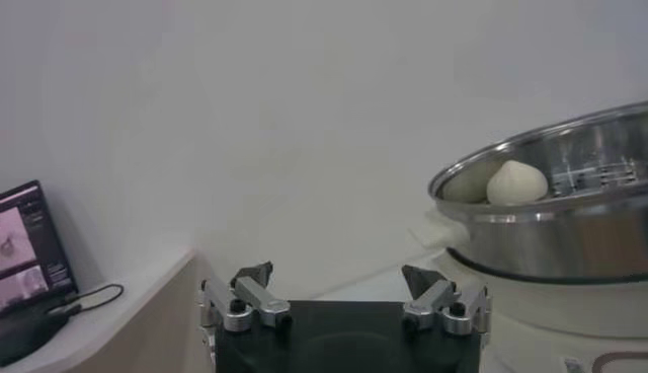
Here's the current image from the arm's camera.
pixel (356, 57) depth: 67.9 cm.
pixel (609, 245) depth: 24.7 cm.
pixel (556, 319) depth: 29.9 cm.
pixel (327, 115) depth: 69.9 cm.
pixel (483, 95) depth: 68.2 cm.
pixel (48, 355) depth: 43.2 cm.
